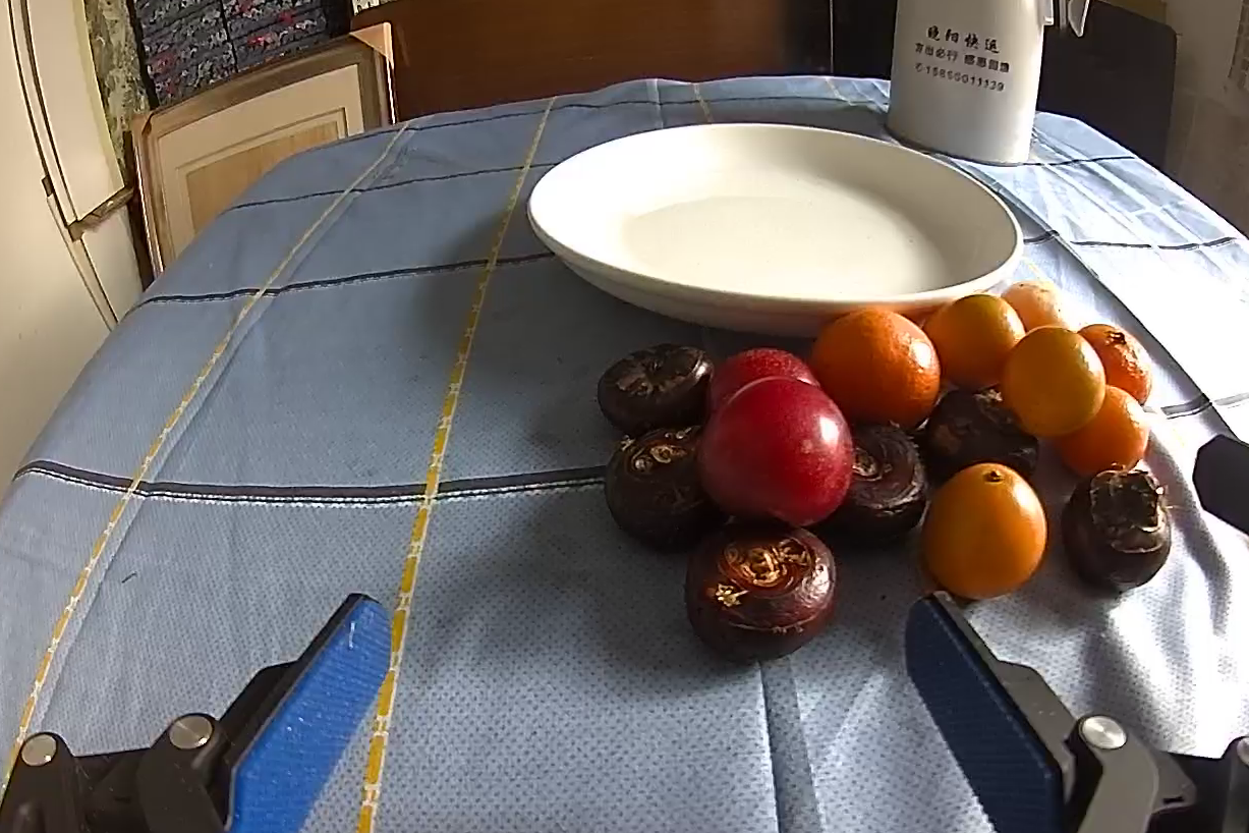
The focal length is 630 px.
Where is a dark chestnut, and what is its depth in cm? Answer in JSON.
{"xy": [758, 580], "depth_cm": 15.4}
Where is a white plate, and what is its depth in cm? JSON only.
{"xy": [742, 226], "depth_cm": 33.5}
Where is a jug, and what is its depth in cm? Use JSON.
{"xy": [968, 38], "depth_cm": 38.5}
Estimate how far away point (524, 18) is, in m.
1.013
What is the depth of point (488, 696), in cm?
15.3
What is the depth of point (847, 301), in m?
0.208
